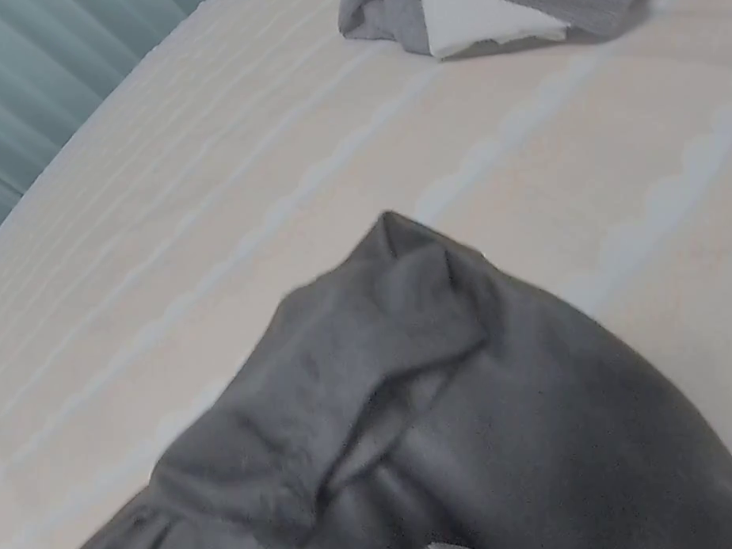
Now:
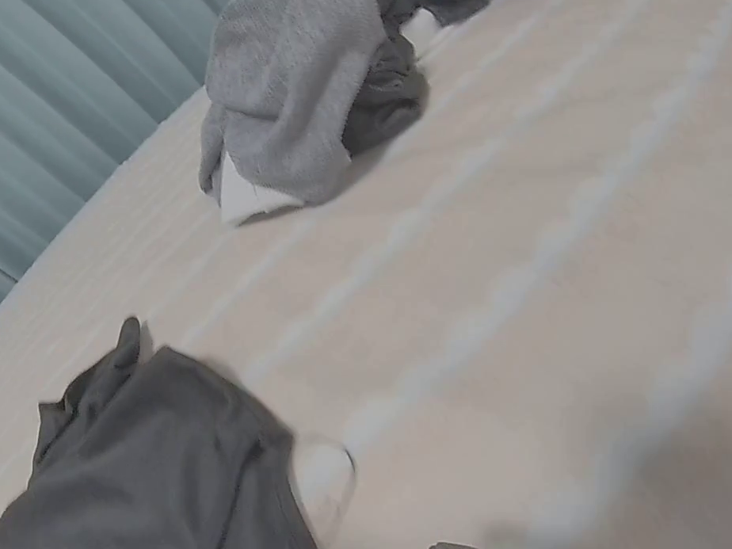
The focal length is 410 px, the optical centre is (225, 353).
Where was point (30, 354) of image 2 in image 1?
[69, 260]
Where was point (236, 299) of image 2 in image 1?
[514, 145]
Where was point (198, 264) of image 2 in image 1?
[388, 106]
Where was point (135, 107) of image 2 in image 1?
out of view
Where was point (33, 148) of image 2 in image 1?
[42, 43]
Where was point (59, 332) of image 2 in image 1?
[115, 226]
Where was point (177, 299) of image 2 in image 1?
[365, 152]
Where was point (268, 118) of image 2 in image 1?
out of view
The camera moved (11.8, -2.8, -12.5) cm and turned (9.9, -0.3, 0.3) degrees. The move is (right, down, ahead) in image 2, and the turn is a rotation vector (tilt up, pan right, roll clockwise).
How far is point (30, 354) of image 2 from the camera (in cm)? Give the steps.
Same point in image 1: (69, 260)
Lens distortion: too large to triangulate
Depth ≈ 58.4 cm
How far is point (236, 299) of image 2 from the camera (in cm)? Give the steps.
Same point in image 1: (514, 145)
Lens distortion: too large to triangulate
Depth ≈ 28.1 cm
